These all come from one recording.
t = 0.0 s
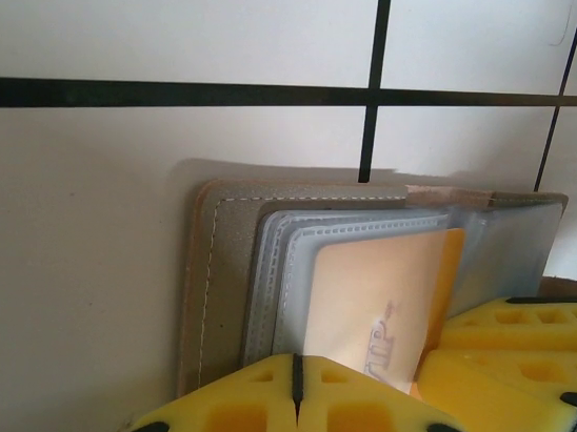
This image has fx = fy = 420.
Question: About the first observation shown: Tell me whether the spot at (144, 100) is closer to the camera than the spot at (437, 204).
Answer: Yes

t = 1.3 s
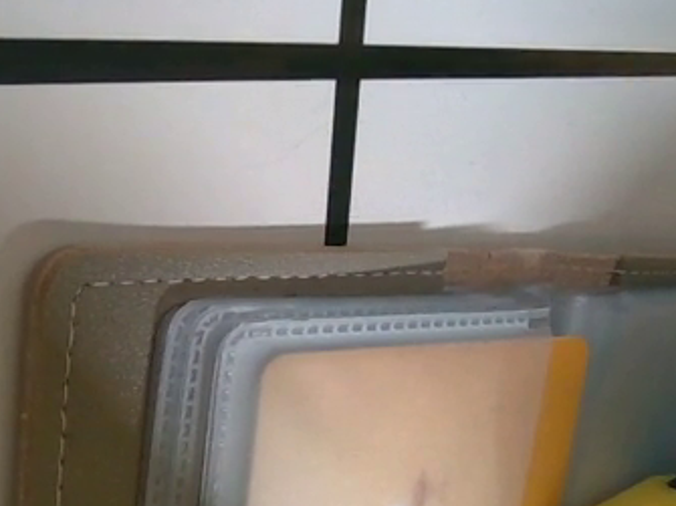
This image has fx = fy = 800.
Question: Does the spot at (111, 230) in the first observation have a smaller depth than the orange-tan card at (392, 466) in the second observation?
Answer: Yes

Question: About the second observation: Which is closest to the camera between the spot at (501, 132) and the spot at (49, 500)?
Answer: The spot at (49, 500)

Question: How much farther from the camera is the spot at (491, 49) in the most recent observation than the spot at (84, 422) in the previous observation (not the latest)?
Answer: 3.6 centimeters

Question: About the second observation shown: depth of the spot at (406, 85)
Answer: 10.4 centimeters

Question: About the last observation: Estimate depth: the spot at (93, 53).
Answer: 7.4 centimeters

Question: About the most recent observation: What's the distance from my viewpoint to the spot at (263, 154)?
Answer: 9.1 centimeters

